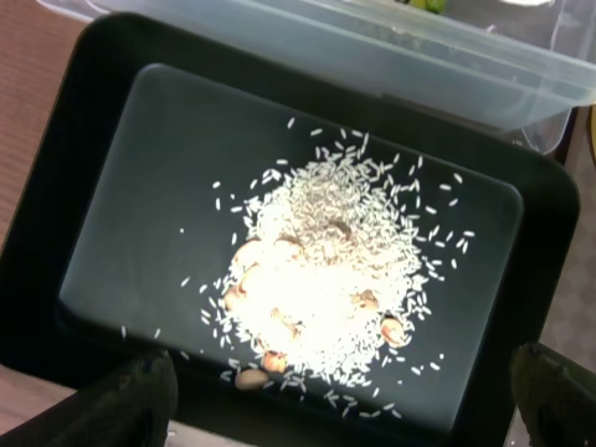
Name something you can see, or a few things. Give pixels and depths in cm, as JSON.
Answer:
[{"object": "black tray", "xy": [77, 162], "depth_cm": 23.3}, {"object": "rice scraps", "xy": [327, 273], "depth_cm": 23.4}]

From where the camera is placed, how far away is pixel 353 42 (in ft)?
0.561

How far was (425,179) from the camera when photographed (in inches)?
9.30

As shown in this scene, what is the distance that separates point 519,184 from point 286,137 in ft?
0.465

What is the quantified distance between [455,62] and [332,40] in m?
0.054

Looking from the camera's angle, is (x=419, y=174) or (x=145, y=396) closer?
(x=145, y=396)

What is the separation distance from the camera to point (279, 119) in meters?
0.243

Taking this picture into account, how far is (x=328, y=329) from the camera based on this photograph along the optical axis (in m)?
0.237

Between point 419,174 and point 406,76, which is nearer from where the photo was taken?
point 406,76

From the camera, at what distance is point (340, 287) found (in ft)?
0.769

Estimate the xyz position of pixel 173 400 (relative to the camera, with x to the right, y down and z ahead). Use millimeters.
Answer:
(-30, 42, 100)

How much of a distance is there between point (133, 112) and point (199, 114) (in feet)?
0.127

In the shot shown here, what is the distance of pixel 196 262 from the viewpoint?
245mm

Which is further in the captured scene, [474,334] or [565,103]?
[474,334]

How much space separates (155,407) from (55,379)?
15.3 cm

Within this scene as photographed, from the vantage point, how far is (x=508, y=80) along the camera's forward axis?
158 millimetres

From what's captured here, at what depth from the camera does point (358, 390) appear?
23.7cm

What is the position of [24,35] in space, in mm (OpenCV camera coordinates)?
(-162, -112, 257)
